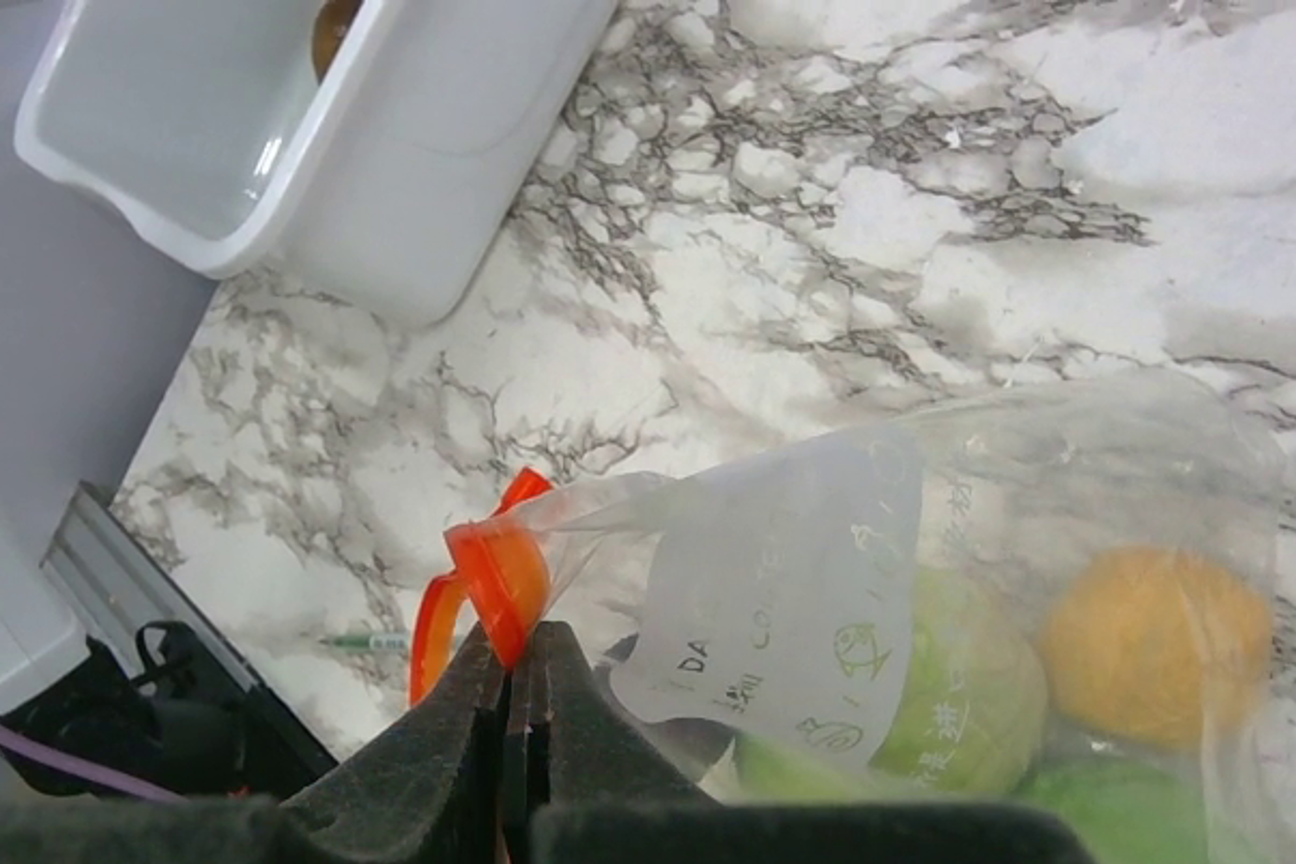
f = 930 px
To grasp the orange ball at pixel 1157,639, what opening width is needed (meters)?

The breadth of the orange ball at pixel 1157,639 is about 0.067 m.

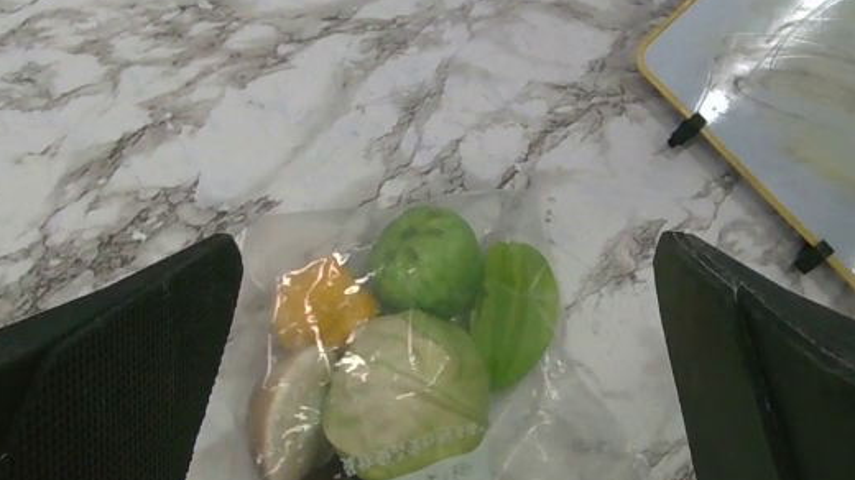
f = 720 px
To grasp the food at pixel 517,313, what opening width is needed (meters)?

The breadth of the food at pixel 517,313 is about 0.052 m.

